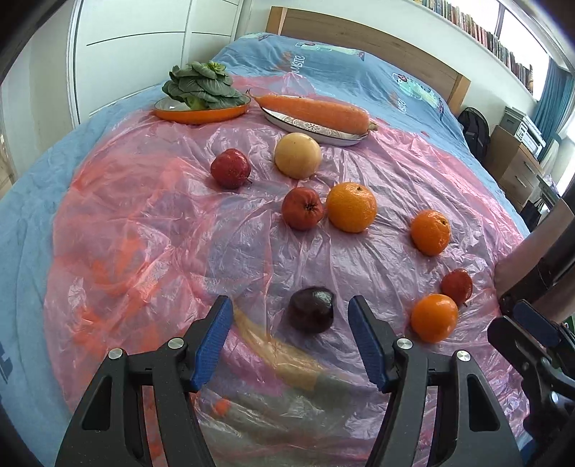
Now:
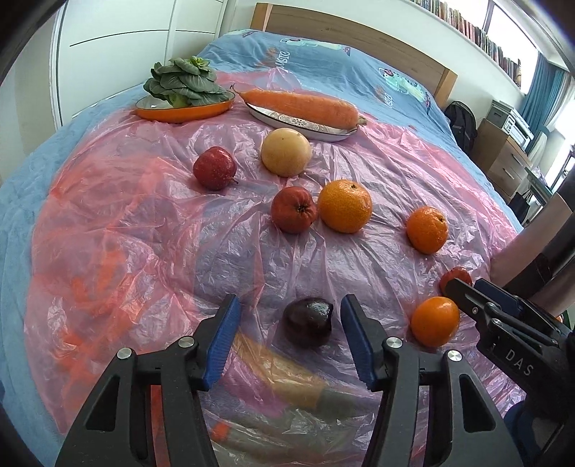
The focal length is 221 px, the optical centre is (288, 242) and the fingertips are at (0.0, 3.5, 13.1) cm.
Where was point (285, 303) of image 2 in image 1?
[291, 292]
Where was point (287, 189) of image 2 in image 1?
[296, 190]
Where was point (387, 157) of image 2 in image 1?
[395, 162]
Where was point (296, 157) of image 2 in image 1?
[306, 160]
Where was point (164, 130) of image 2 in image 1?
[183, 131]
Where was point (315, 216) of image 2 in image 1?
[321, 215]
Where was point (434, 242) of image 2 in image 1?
[436, 244]
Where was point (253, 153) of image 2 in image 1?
[267, 156]
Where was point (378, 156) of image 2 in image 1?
[387, 161]
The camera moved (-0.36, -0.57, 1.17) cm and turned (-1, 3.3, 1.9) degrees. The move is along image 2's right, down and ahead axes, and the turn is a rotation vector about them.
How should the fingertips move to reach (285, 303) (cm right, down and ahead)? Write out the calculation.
Same point in image 1: (291, 292)
Lens distortion: small
Corrected for the turn = (291, 292) rotated by (1, -3.3, -1.9) degrees = (280, 288)
Parallax in y = 288 - 303 = -15 px
Pixels from centre = 288 - 242 = 46 px
Depth = (focal length × move down - pixels from centre × move ahead) / parallax = (221 × (-0.57) - 46 × 1.17) / (-15) = (-125.97 - 53.82) / (-15) = -179.79 / (-15) = 12.0 cm
Right of the camera = (x - centre x) × depth / focal length = (285 - 288) × 12.0 / 221 = -0.2 cm
Down from the camera = (y - centre y) × depth / focal length = (303 - 242) × 12.0 / 221 = 3.3 cm
Offset = (right, down, depth) - fingertips = (-0.2, 3.3, 12.0) - (0.0, 3.5, 13.1) = (-0.2, -0.2, -1.1) cm
Would the fingertips close on that exact spot? yes
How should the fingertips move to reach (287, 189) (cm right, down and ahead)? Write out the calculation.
Same point in image 1: (296, 190)
Lens distortion: small
Corrected for the turn = (296, 190) rotated by (1, -3.3, -1.9) degrees = (281, 186)
Parallax in x = 281 - 287 = -6 px, too small to triangulate
Depth by eye ≈ 14.7 cm
Right of the camera = (x - centre x) × depth / focal length = (287 - 288) × 14.7 / 221 = -0.1 cm
Down from the camera = (y - centre y) × depth / focal length = (189 - 242) × 14.7 / 221 = -3.5 cm
Offset = (right, down, depth) - fingertips = (-0.1, -3.5, 14.7) - (0.0, 3.5, 13.1) = (-0.1, -7.0, 1.6) cm
Would the fingertips close on that exact spot? no
